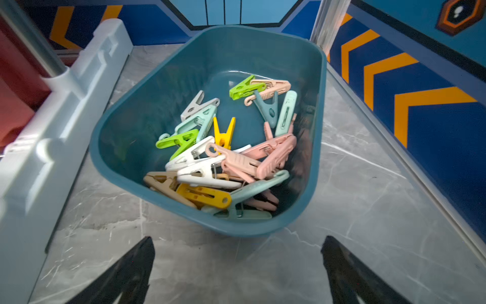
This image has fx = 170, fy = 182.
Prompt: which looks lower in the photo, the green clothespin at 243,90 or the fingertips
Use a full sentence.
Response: The fingertips are lower in the photo.

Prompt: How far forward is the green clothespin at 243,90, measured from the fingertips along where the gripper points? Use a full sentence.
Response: Ignoring sideways offset, the green clothespin at 243,90 is ahead of the fingertips along the gripper's axis by 18.3 centimetres.

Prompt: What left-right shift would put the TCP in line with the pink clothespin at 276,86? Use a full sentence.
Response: The lateral move that lines the hand up with the pink clothespin at 276,86 is 5.1 centimetres to the right.

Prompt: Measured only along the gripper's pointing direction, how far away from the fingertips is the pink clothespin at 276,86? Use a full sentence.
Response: Along the gripper's pointing direction, the pink clothespin at 276,86 lies ahead of the fingertips by 18.7 centimetres.

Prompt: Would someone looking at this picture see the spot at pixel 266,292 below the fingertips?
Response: Yes.

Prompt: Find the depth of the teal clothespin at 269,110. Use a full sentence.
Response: The z-distance from the camera to the teal clothespin at 269,110 is 20.3 centimetres.

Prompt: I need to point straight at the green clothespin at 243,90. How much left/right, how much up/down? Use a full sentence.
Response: To line the gripper up with the green clothespin at 243,90, it should move 0.6 centimetres to the right and 5.0 centimetres up.

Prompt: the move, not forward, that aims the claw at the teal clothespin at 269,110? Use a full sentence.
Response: The planar move that aligns the end effector with the teal clothespin at 269,110 is 3.6 centimetres to the right and 3.5 centimetres up.

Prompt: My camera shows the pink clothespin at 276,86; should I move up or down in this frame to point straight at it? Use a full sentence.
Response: Going by the hand-eye camera, the hand must shift toward the pink clothespin at 276,86 up.

